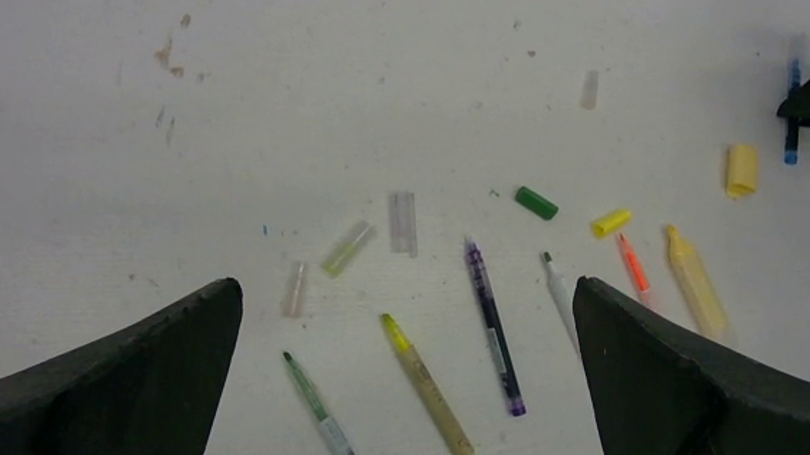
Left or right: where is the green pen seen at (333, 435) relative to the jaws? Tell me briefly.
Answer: Left, I think.
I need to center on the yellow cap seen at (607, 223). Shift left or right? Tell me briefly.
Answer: Right.
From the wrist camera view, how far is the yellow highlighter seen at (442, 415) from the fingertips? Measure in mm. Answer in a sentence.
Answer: It's 225mm.
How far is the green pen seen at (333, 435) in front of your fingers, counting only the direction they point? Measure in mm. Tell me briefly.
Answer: 33mm along the approach axis.
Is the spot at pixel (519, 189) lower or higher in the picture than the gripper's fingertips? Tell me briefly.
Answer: The spot at pixel (519, 189) is higher in the picture.
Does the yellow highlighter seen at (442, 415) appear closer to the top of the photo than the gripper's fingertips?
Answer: No.
